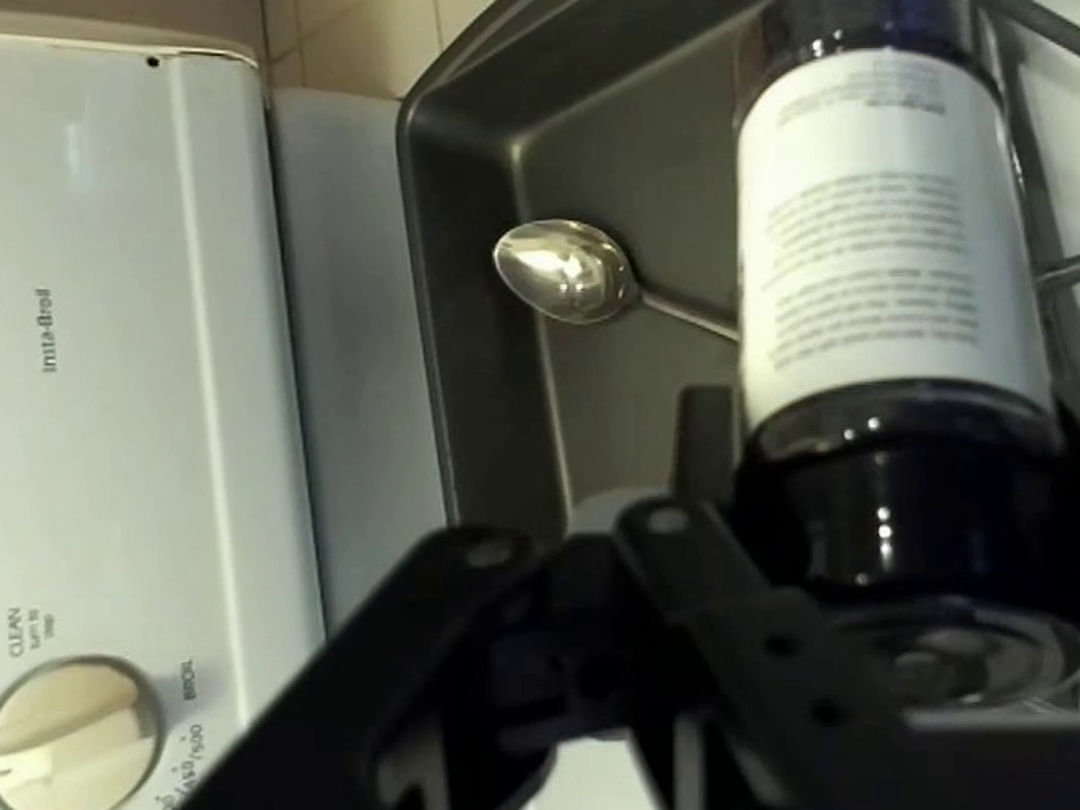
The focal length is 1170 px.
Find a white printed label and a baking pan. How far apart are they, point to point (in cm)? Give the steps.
White printed label: at (882, 242), depth ≈ 15.3 cm
Baking pan: at (569, 109), depth ≈ 48.5 cm
Offset across the image ≈ 10.4 cm
Depth offset = 48.5 - 15.3 = 33.2 cm
Total distance = √(offset across the image² + depth offset²) = √(10.4² + 33.2²) = 34.8 cm
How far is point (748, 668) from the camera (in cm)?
9.3
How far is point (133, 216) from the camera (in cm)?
44.7
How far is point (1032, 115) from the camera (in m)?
0.407
